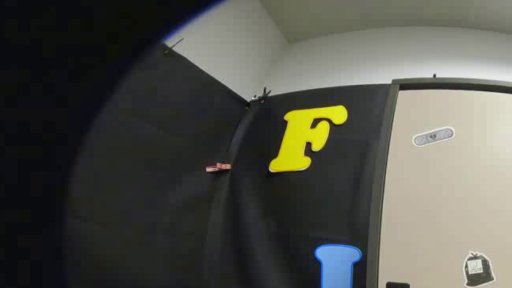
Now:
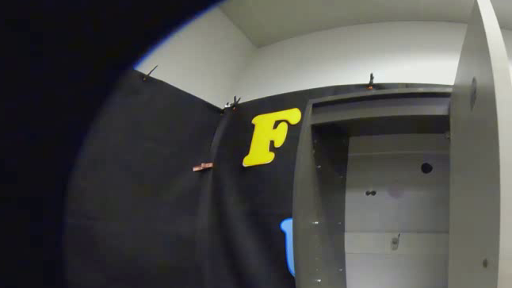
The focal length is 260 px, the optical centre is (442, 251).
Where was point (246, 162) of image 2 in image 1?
[273, 166]
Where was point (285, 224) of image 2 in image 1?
[323, 250]
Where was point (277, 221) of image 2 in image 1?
[311, 246]
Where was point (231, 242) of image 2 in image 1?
[252, 258]
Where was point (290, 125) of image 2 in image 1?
[333, 125]
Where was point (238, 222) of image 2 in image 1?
[261, 236]
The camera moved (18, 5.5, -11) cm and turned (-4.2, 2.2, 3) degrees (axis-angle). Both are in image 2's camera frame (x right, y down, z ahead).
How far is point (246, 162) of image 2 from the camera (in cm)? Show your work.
In image 1: (273, 166)
Lens distortion: too large to triangulate
Depth by eye ≈ 79.6 cm
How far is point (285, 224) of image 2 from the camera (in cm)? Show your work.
In image 1: (323, 250)
Lens distortion: too large to triangulate
Depth by eye ≈ 86.4 cm
